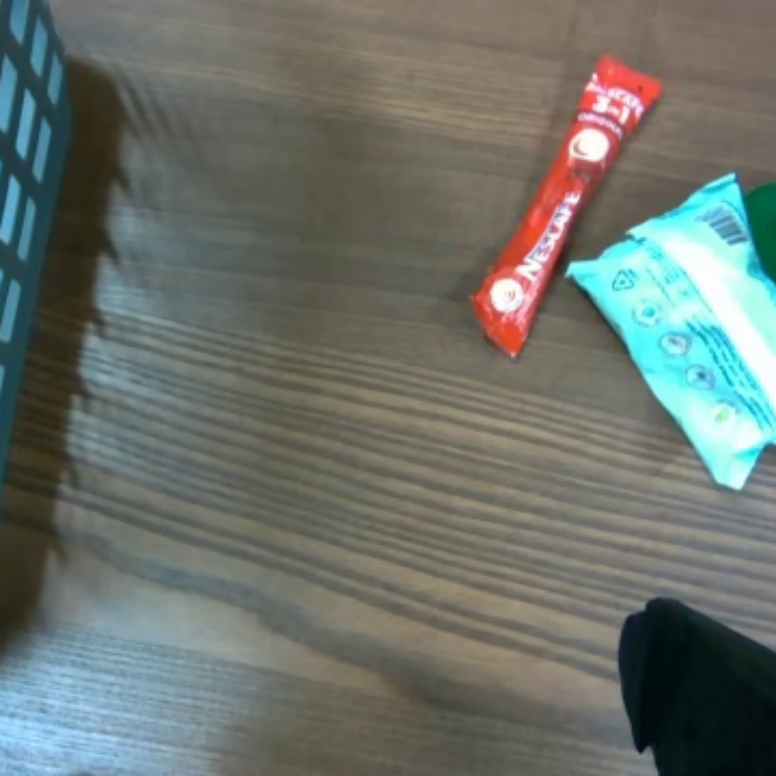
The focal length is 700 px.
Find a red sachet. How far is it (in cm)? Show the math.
Location: (624, 93)
Opposite edges: (489, 336), (632, 72)
Size in pixels = sqrt((632 - 489)**2 + (336 - 72)**2) = 300 px
Actual size ~ 14.9 cm
Depth = focal length * actual size / size in pixels = 700 * 14.9 / 300 = 34.8 cm
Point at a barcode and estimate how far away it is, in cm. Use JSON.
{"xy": [723, 223], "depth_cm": 29.8}
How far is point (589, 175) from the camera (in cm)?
32.9
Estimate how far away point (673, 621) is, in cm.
8.8
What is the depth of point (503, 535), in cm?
32.3
